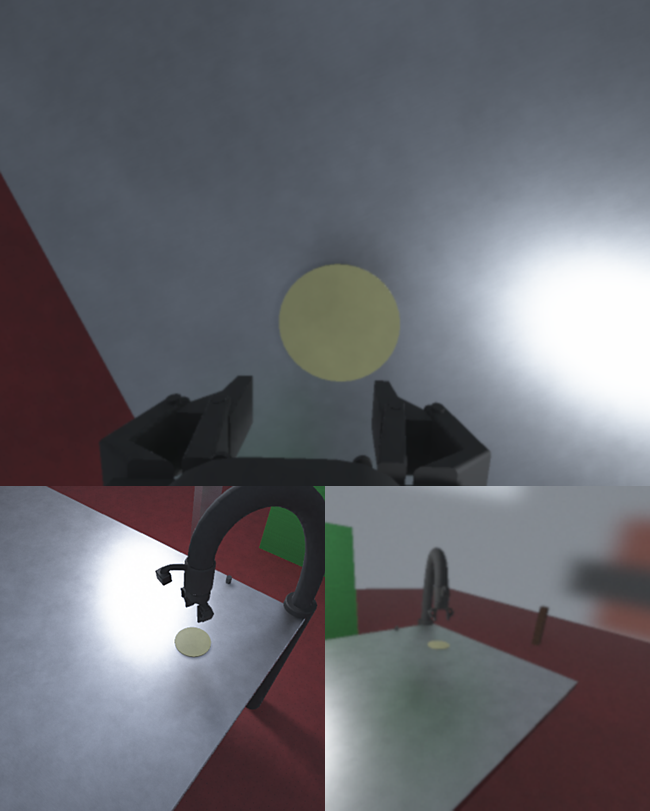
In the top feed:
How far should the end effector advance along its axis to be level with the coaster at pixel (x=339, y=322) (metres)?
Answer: About 0.116 metres.
